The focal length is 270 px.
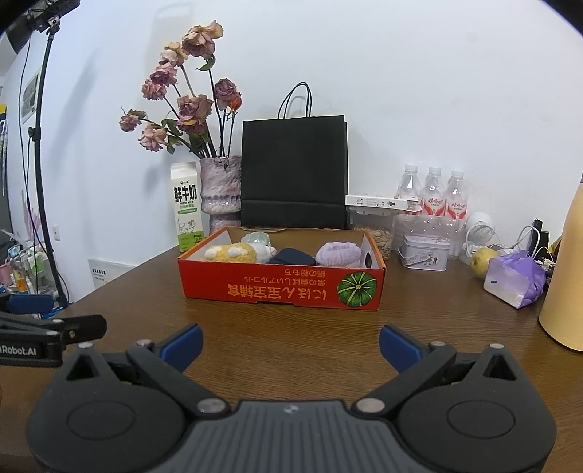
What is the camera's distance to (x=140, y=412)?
0.05 metres

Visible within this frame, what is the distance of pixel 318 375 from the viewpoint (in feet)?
0.91

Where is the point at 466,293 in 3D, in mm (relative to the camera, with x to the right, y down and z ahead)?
(331, 59, 437)

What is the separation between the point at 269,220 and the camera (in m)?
0.64

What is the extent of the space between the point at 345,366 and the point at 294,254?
259 millimetres

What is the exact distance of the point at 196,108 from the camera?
0.50 m

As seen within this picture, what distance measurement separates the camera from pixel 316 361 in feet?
0.98

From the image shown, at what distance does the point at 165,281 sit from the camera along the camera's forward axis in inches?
20.06

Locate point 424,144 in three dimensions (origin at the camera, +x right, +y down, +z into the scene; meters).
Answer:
(0.332, -0.295, 0.575)

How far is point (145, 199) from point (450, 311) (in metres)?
0.99

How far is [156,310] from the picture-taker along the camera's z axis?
0.40 metres

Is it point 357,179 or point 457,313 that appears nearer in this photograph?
point 457,313

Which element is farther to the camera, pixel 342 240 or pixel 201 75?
pixel 201 75

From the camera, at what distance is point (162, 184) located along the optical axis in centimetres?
83.3

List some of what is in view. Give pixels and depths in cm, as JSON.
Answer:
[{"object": "pear", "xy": [482, 256], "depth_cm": 46.6}, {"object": "dark blue pouch", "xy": [291, 256], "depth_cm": 49.7}, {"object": "lilac fuzzy roll", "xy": [337, 254], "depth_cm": 49.8}, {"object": "tin", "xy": [424, 253], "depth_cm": 53.6}, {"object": "red cardboard box", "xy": [280, 287], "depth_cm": 40.5}, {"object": "yellow plush toy", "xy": [229, 253], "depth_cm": 44.3}]

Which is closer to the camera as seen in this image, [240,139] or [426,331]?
[426,331]

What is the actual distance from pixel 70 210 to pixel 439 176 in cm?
159.6

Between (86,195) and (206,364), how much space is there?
1.19 m
